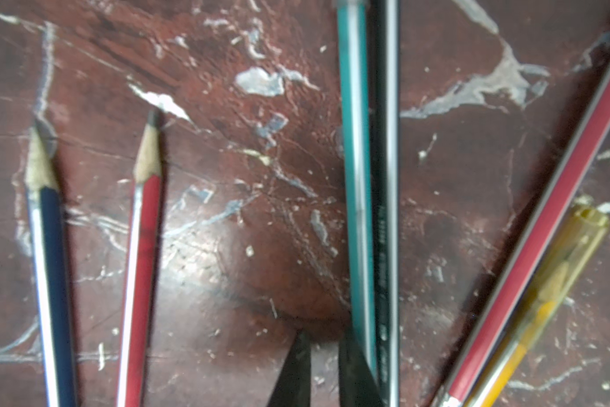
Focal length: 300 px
**Question:** Could you work out the full three-part move from my fingertips to the dark pencil at (41, 182)? No need to be exact. Reply in plain English.
**Answer:** Looks like 0.08 meters left, 0.05 meters up and 0.01 meters forward.

**Question:** Gripper-to-red pencil at (147, 168) alignment offset, please. No need to be exact. Reply in plain English.
**Answer:** You'd go 0.05 meters left and 0.05 meters up.

**Question:** Distance the end effector must still advance to draw level with the red pencil at (147, 168)? No need to be exact. Reply in plain English.
**Answer:** About 0.01 meters.

